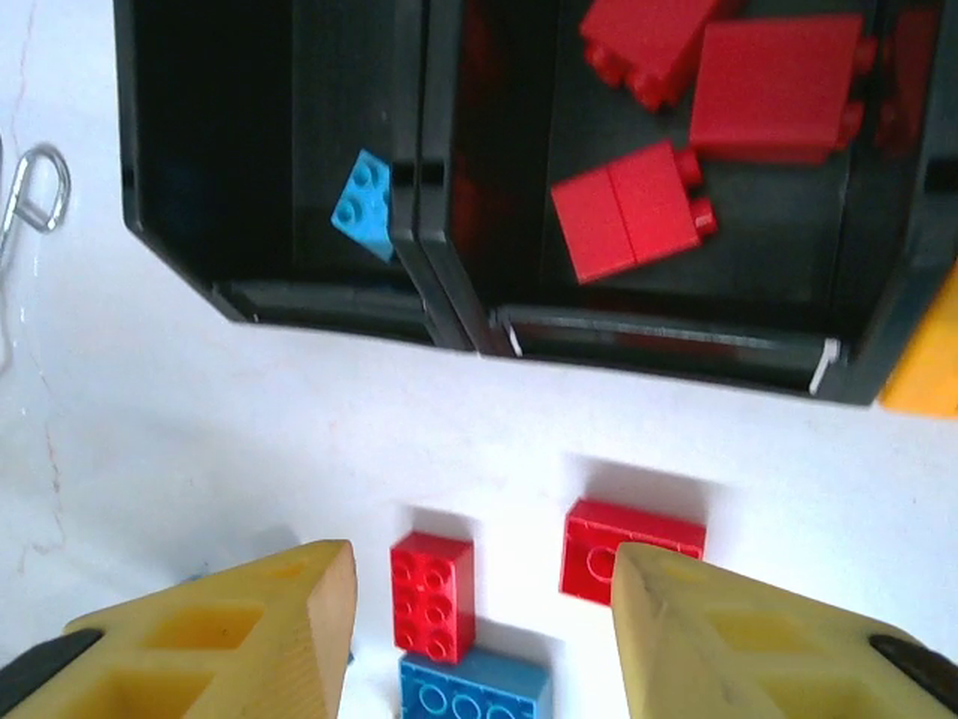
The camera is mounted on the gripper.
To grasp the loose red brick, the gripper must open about 0.035 m.
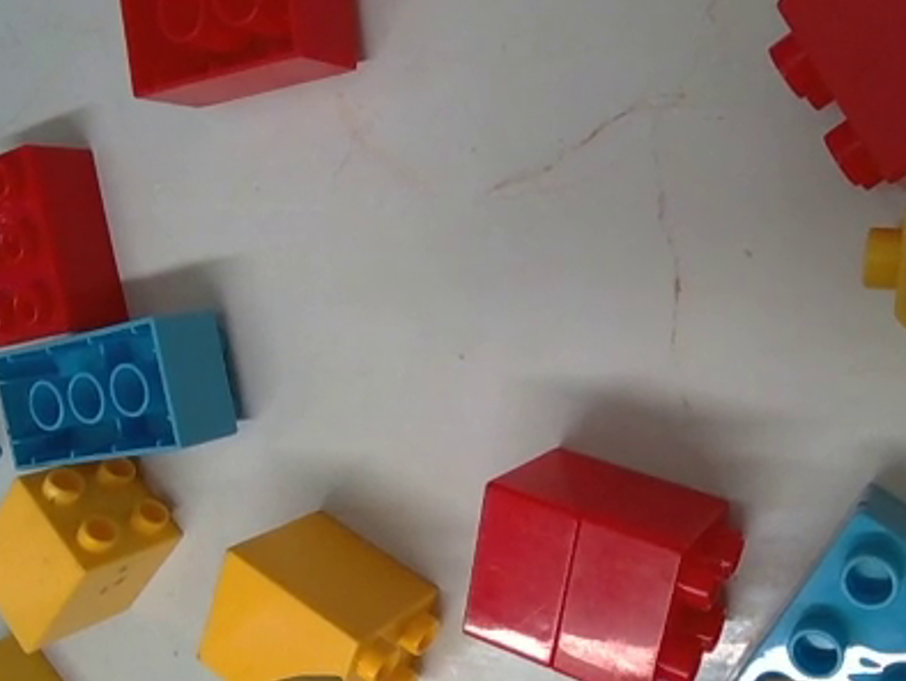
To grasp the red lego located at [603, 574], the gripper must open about 0.050 m.
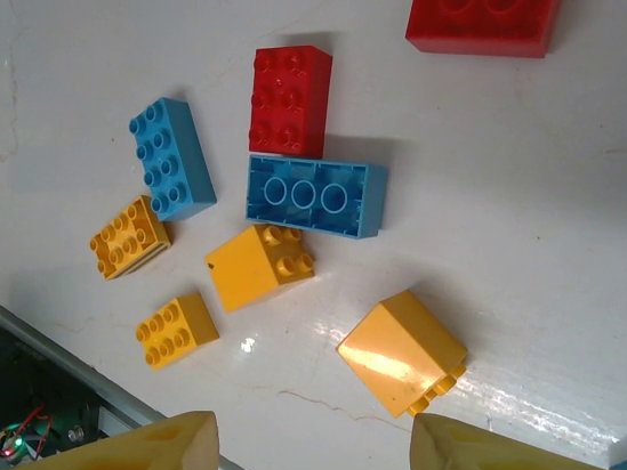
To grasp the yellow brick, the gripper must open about 0.042 m.
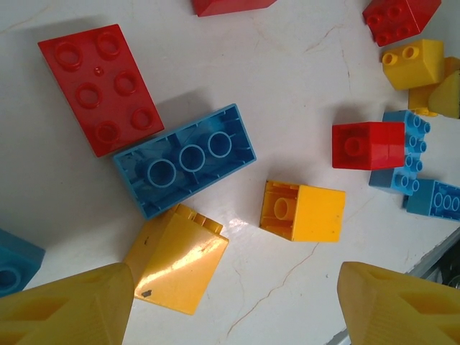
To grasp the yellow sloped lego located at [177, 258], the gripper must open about 0.041 m.
